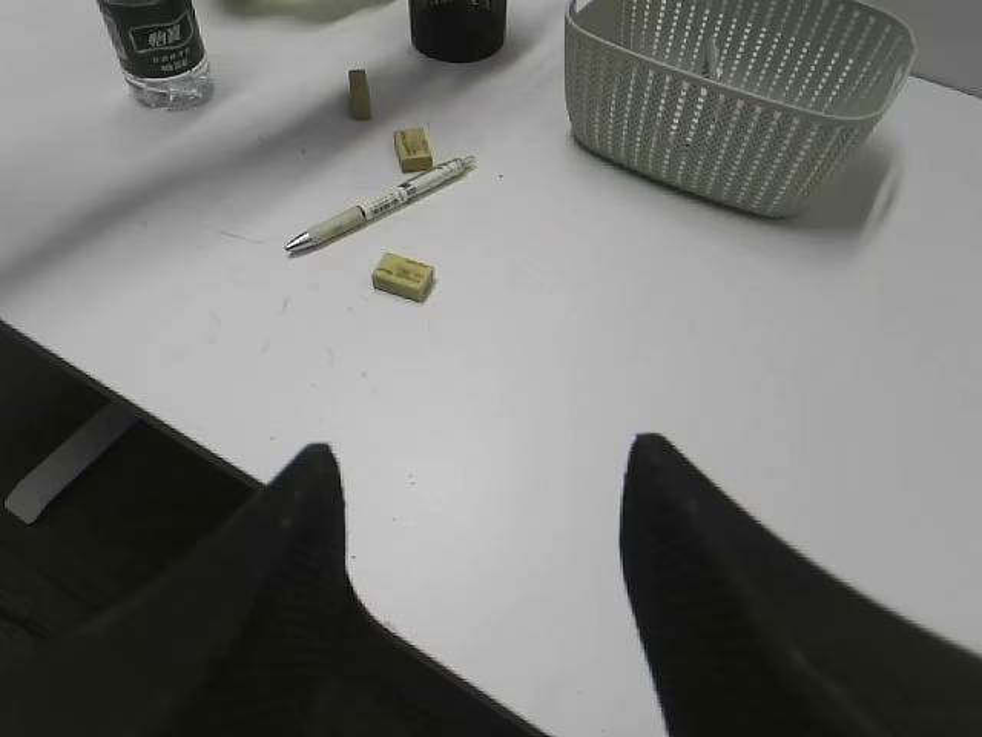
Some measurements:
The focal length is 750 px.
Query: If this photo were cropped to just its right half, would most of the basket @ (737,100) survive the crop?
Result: yes
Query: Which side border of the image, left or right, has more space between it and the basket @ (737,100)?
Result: left
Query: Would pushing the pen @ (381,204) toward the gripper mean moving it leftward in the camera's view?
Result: no
